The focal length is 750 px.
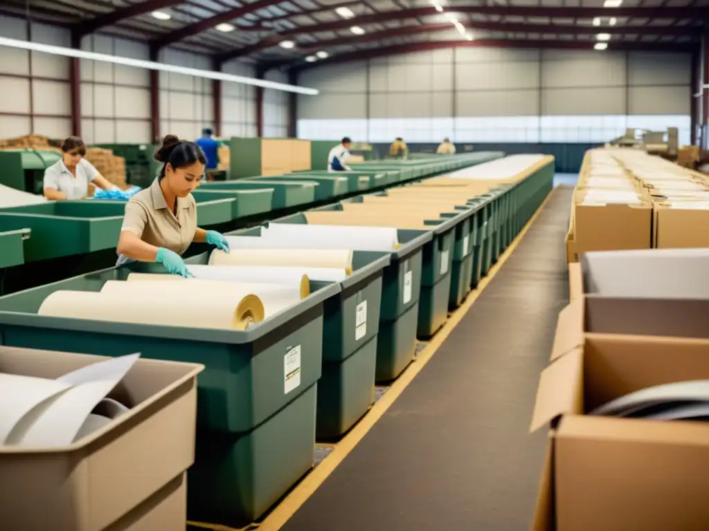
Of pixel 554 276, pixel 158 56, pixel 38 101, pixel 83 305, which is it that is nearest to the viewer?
pixel 83 305

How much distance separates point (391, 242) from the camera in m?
3.86

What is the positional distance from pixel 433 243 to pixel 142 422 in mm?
3107

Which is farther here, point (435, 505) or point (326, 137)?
point (326, 137)

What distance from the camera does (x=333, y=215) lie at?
4836 millimetres

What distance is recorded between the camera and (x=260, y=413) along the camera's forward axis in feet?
7.34

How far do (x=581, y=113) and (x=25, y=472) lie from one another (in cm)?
2620

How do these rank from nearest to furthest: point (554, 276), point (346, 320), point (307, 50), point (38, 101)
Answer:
1. point (346, 320)
2. point (554, 276)
3. point (38, 101)
4. point (307, 50)

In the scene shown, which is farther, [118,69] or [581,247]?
[118,69]

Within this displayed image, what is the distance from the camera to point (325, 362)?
303 cm

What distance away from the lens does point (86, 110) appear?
733 inches

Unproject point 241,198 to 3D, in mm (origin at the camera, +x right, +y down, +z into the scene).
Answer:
(-815, -484, 5438)

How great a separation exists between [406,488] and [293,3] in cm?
1966

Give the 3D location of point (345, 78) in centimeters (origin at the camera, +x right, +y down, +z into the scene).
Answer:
(-33, -706, 2831)

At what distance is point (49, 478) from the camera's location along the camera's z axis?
4.70 ft

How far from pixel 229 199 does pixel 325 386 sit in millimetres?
2395

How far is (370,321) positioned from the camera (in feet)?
10.9

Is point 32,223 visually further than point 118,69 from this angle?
No

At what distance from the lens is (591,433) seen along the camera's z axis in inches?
39.9

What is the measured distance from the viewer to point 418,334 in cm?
494

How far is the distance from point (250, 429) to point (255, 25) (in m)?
20.8

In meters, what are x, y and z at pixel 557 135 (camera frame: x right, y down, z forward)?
(7.04, -4.51, 26.09)

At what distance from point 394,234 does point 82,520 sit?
8.67 ft
